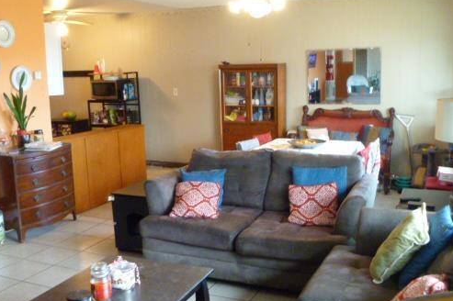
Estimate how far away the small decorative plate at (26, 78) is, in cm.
465.6
